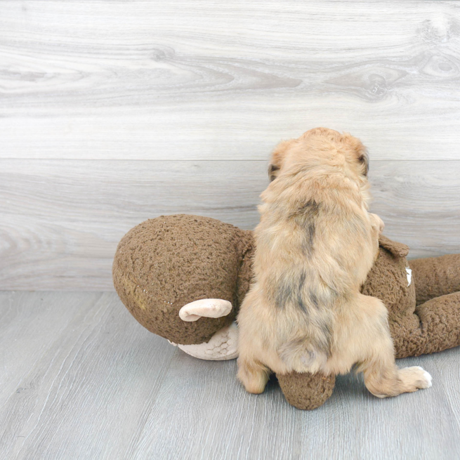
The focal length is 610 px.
Q1. Camera-to-puppy at 317,273 range?
A1. 25.7 inches.

Q2. Quick one: depth of the point at 411,53?
A2. 33.0 inches.

Q3. The stuffed animal is how far from the camera?
A3. 31.7 inches.

Q4. How far back from the lens is the point at 181,225?
A4. 29.7 inches.

Q5. Looking at this photo, what's the depth of the point at 391,288?
A5. 29.9 inches.

Q6. I want to know how far the point at 394,75 is from the camera.
A6. 33.3 inches.

